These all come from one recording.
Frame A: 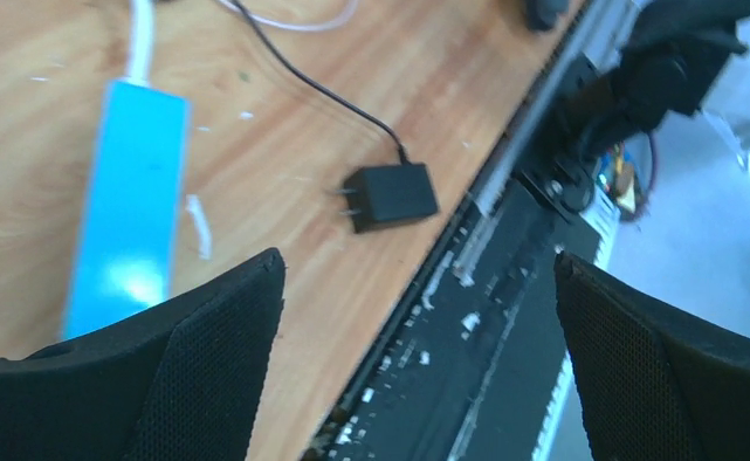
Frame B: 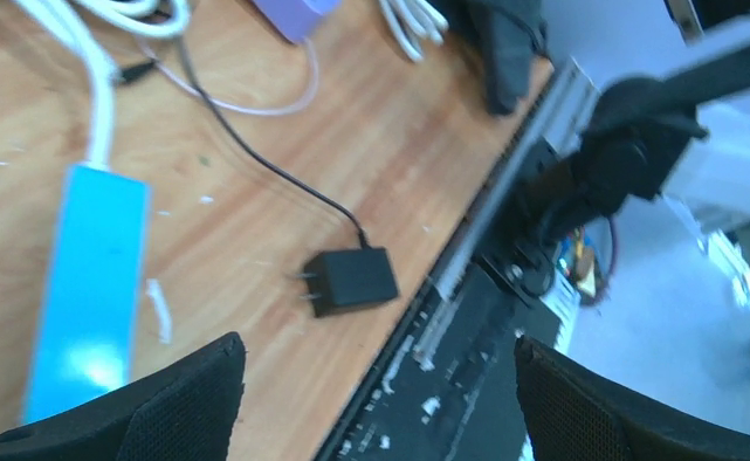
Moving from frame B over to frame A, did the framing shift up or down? Down.
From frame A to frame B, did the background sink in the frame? Yes.
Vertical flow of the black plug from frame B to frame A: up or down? Up.
